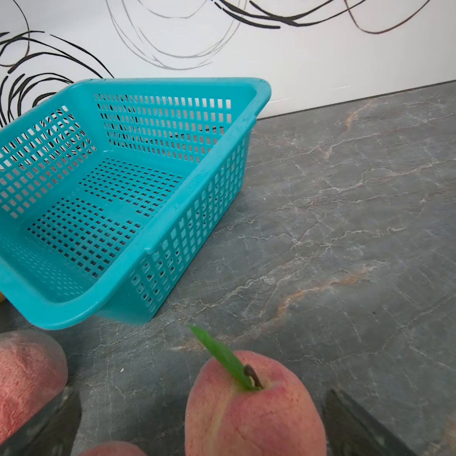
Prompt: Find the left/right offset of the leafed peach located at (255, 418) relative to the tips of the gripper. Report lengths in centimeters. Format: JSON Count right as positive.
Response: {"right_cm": 2.4}

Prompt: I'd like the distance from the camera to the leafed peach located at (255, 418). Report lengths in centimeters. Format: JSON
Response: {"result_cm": 11.7}

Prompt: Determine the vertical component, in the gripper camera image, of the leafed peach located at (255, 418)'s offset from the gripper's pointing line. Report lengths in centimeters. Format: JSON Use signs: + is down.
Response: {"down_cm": 3.7}

